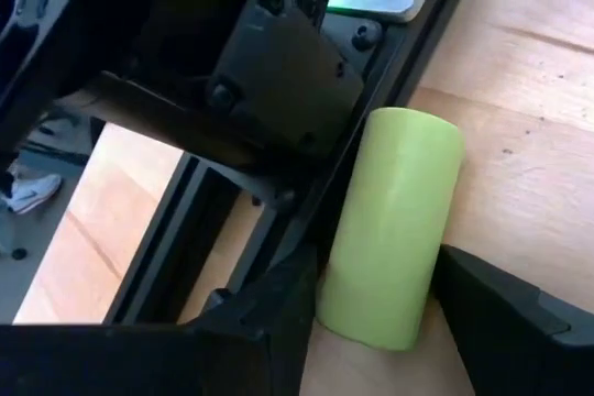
**The light-green cylinder at <392, 224>: how long?**
6.2 cm

**How wide does the hand have to open to take the light-green cylinder at <392, 224>?**
2.8 cm

**Say the depth of the light-green cylinder at <392, 224>.**
9.3 cm

